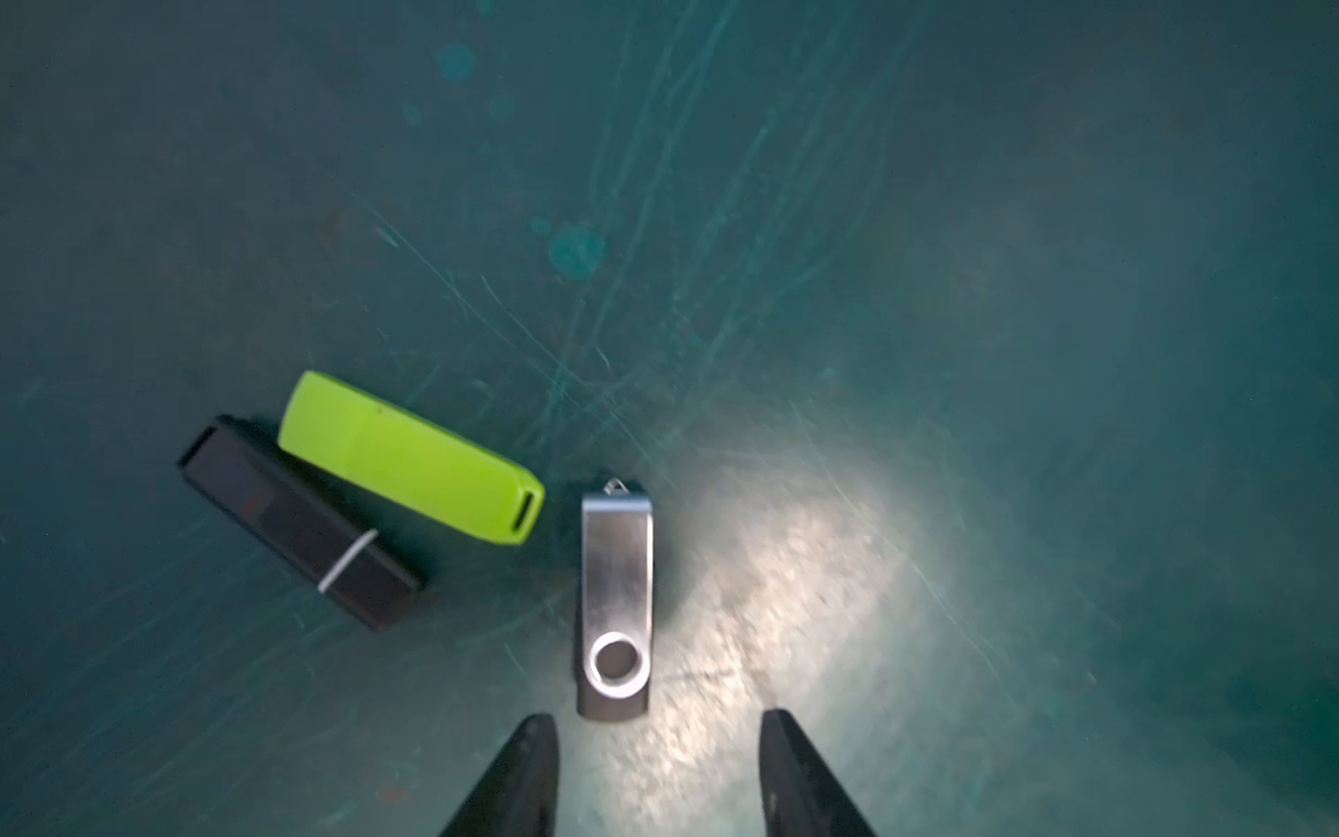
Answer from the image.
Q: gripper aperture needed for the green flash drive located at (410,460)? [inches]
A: approx. 0.8 inches
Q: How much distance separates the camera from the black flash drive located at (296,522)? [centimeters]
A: approx. 10.6 centimeters
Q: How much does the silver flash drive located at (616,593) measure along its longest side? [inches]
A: approx. 2.3 inches
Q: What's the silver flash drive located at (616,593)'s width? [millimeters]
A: approx. 19 millimeters
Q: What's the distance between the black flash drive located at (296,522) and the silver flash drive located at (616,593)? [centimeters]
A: approx. 7.5 centimeters
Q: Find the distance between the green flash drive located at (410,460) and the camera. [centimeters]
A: approx. 10.7 centimeters
